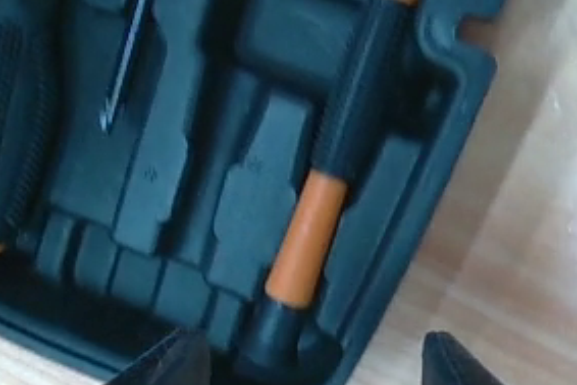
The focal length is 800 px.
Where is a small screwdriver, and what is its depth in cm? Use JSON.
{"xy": [363, 90], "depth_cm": 17.9}
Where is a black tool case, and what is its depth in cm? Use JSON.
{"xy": [155, 223], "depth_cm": 20.0}
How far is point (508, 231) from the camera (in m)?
0.21
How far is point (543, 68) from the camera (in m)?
0.20
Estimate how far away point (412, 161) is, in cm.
18.3
